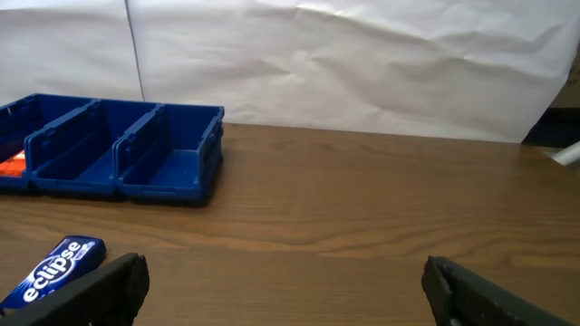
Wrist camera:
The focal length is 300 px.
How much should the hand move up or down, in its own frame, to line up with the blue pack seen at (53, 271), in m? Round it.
0.11 metres down

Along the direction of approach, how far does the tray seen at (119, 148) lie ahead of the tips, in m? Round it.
roughly 0.23 metres

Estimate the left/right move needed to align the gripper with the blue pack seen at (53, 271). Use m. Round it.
0.19 metres to the left

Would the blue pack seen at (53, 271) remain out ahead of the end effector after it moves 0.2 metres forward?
no

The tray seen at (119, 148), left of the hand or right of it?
left

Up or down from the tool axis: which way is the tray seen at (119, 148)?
down

